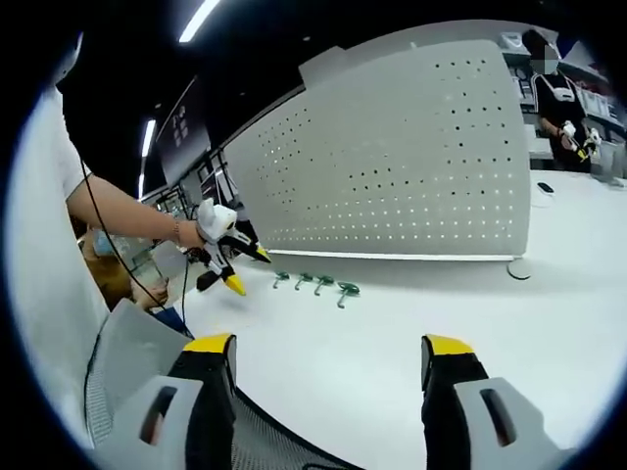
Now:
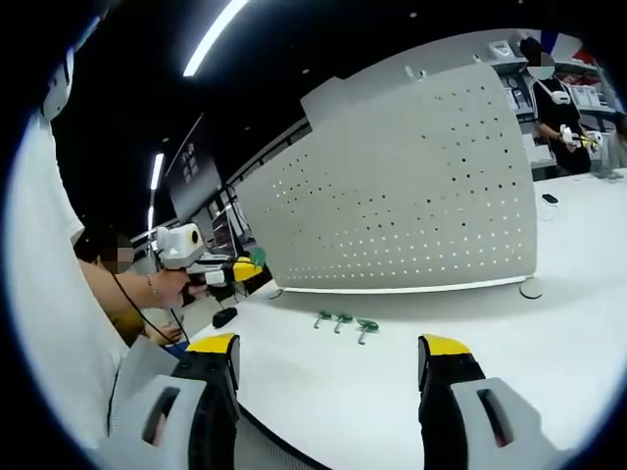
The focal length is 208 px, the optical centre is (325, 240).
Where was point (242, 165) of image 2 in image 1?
[234, 132]
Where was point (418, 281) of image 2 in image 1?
[404, 248]
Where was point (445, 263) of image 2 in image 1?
[431, 232]
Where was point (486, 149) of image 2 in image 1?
[482, 120]
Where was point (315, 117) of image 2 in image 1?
[313, 81]
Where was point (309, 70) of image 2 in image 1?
[310, 37]
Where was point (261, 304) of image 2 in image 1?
[245, 265]
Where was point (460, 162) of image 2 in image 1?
[455, 130]
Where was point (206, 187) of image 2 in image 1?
[196, 150]
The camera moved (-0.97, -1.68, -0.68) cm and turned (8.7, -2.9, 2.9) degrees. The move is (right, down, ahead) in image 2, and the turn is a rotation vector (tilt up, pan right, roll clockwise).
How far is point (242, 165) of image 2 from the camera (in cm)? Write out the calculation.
In image 1: (234, 132)
Lens distortion: too large to triangulate
Estimated depth ≈ 450.7 cm
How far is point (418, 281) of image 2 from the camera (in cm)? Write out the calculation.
In image 1: (404, 248)
Lens distortion: too large to triangulate
Estimated depth ≈ 38.0 cm
